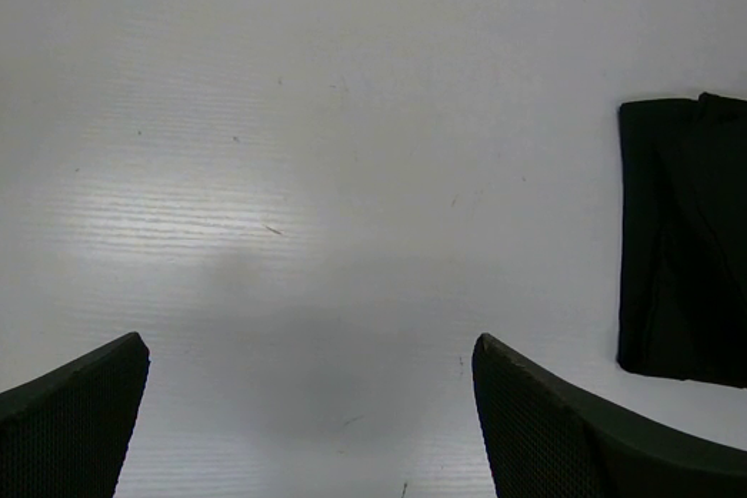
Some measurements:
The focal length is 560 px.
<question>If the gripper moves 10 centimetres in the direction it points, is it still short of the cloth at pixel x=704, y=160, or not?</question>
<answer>yes</answer>
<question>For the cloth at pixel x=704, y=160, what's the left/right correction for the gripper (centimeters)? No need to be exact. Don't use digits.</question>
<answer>twenty-five centimetres to the right</answer>
